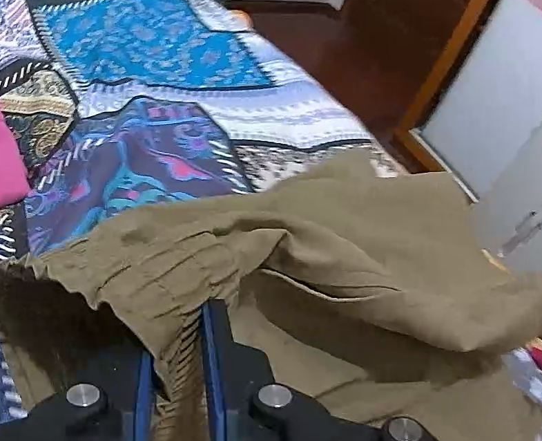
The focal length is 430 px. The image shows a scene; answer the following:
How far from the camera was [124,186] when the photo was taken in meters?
0.296

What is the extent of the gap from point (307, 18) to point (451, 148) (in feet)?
3.988

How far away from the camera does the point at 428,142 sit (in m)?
1.523

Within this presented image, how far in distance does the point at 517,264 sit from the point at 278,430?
115.7cm

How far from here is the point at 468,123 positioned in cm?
137.2

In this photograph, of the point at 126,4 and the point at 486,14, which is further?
the point at 486,14

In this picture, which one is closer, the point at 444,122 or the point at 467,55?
the point at 467,55

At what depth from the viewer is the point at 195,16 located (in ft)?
1.806

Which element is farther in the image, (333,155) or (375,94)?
(375,94)

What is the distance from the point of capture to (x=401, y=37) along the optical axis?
2019 mm

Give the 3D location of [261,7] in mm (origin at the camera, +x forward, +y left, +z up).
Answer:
(2011, 9, 1091)

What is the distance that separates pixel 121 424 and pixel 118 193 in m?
0.239

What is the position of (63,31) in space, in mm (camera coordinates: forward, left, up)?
(469, 262, 251)

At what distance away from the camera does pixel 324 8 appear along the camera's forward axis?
231.0 cm

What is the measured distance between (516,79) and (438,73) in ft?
0.972

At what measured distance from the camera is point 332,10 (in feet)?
7.608

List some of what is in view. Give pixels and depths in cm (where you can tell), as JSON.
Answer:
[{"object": "patchwork bed", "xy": [108, 52], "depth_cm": 43.4}, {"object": "gathered elastic waistband", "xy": [108, 274]}]

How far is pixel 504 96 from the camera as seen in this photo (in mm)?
1236
